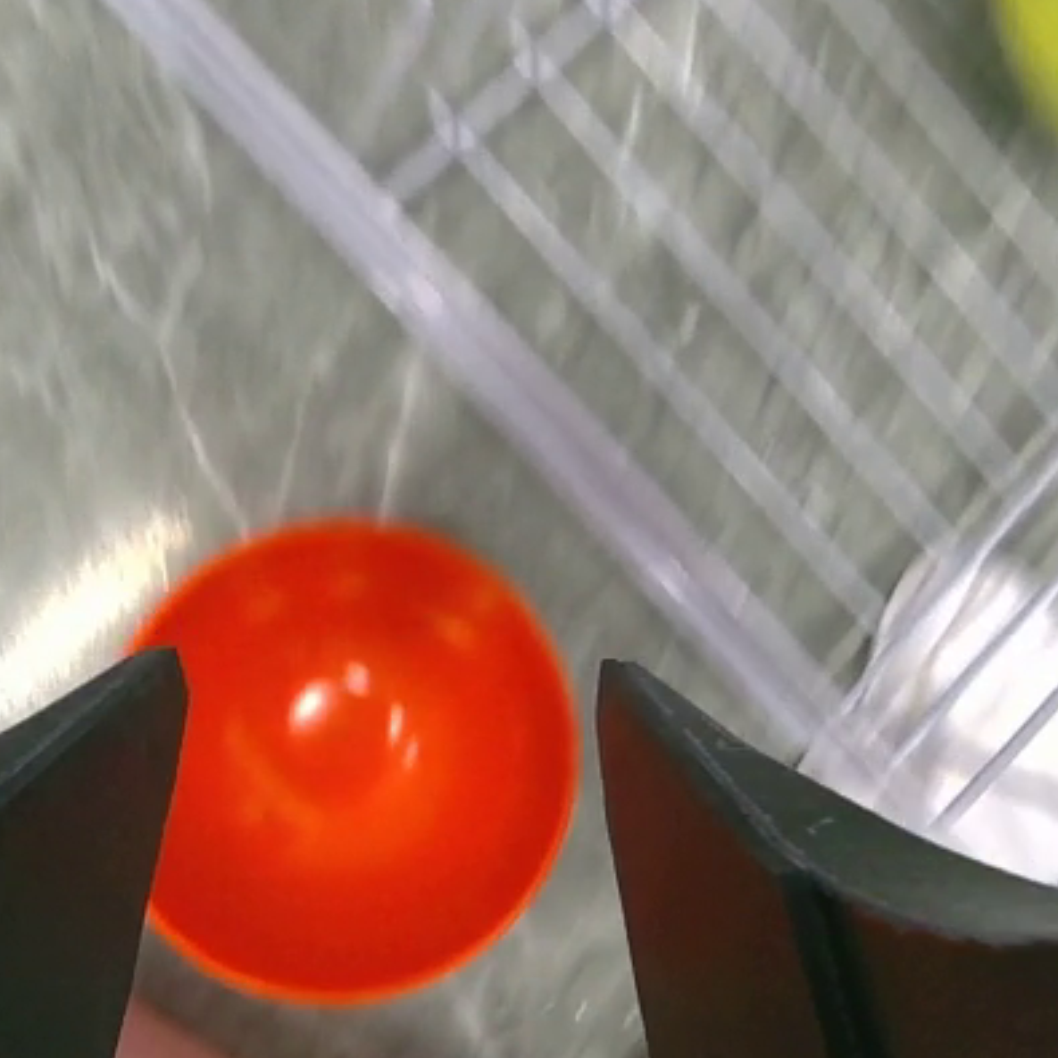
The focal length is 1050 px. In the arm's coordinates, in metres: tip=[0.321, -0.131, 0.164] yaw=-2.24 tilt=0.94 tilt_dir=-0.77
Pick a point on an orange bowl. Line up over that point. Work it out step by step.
Orange bowl: at (376, 770)
Spot straight below the gripper: (344, 645)
Offset right in the image ≈ 0.009 m
Offset up in the image ≈ -0.032 m
Image right, in the arm's axes = (cos(yaw), sin(yaw)) = (cos(-2.24), sin(-2.24)) = (-0.620, -0.784)
Image up, in the arm's axes = (-sin(yaw), cos(yaw)) = (0.784, -0.620)
Move = offset right × image right + offset up × image up = 0.009 × (-0.620, -0.784) + (-0.032) × (0.784, -0.620) = (-0.031, 0.013) m
Target = tip + move = (0.321, -0.131) + (-0.031, 0.013) = (0.290, -0.118) m
Distance to move = √((-0.031)² + 0.013²) = 0.034 m
Lined up before the move (within 0.02 m)? 0.034 ≥ 0.02, so no
